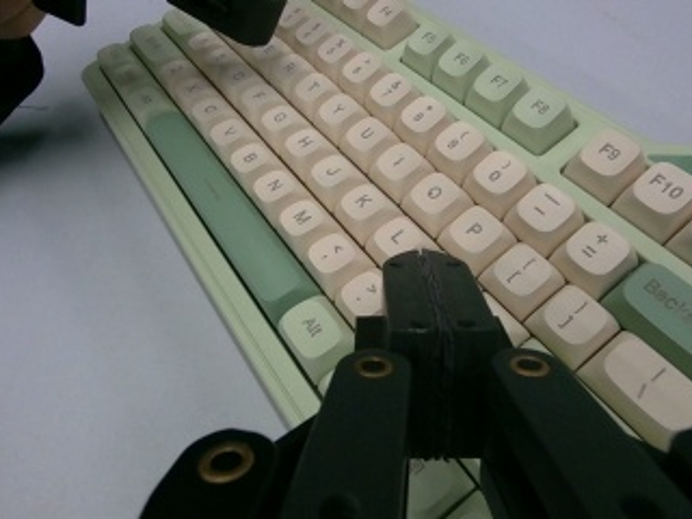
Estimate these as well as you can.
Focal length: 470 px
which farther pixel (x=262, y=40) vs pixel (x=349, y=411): pixel (x=262, y=40)
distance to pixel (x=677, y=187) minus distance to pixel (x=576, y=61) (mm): -89
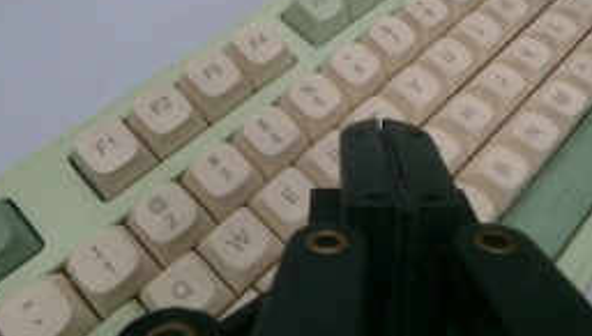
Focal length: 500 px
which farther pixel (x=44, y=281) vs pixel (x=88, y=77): pixel (x=88, y=77)
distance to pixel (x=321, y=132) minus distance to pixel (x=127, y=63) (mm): -53
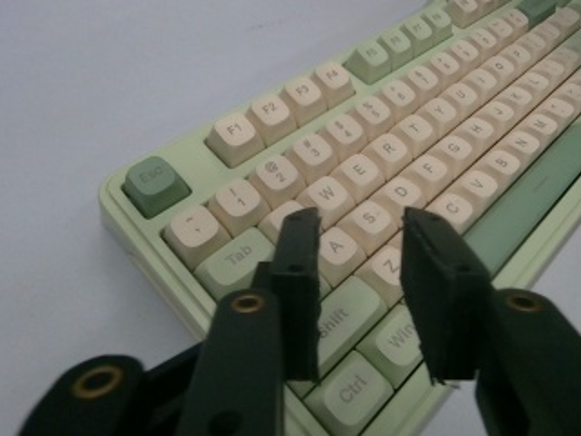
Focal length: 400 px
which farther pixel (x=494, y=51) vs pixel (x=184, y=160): pixel (x=494, y=51)
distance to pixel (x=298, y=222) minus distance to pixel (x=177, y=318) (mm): -63
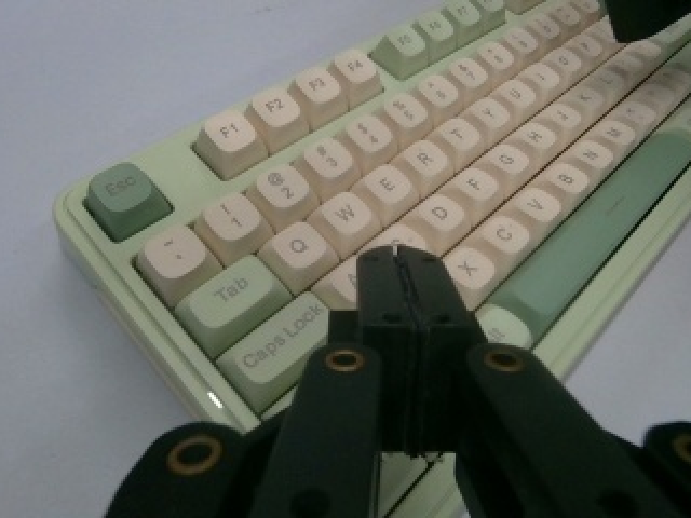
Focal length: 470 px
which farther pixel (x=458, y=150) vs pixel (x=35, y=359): pixel (x=458, y=150)
